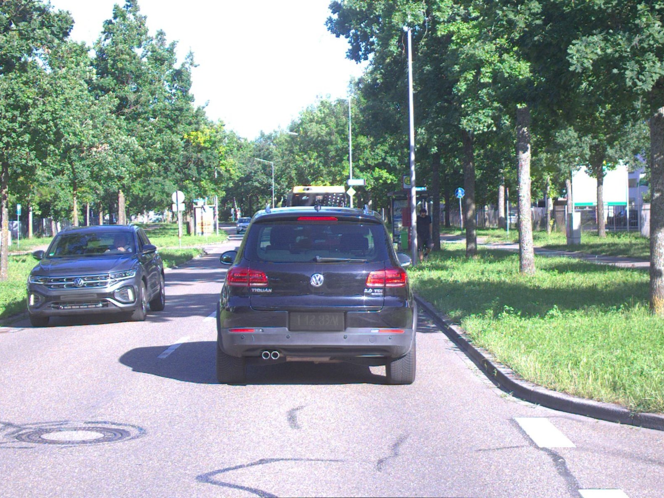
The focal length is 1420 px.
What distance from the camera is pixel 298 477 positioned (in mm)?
8506

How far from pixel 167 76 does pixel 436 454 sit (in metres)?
51.6

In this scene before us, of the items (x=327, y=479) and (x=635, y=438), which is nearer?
(x=327, y=479)

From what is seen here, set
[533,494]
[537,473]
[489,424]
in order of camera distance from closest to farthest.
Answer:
[533,494] → [537,473] → [489,424]

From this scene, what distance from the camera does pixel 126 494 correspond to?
8.14m

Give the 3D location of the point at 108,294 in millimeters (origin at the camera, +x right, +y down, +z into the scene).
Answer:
(-3502, 701, 22381)

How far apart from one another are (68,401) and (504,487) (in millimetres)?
5152

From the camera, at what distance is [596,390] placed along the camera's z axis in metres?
11.6

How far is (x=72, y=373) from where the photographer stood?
14.9 meters

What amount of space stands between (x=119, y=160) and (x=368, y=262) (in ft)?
124

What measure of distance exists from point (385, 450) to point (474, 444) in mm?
644

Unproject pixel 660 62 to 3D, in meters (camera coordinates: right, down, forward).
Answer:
(3.78, -2.13, 16.26)

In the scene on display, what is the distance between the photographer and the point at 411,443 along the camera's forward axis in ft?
32.7

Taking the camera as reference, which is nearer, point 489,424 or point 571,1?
point 489,424

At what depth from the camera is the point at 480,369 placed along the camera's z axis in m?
14.8

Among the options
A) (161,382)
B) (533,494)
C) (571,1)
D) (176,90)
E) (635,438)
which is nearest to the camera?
(533,494)

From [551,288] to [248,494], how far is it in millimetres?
18421

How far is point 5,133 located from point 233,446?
26938 millimetres

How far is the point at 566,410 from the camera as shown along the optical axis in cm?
1160

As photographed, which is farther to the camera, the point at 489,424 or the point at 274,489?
the point at 489,424

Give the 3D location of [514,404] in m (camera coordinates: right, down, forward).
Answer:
(1.55, 1.31, 12.05)

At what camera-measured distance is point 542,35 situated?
54.4ft

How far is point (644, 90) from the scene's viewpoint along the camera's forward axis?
1813 cm
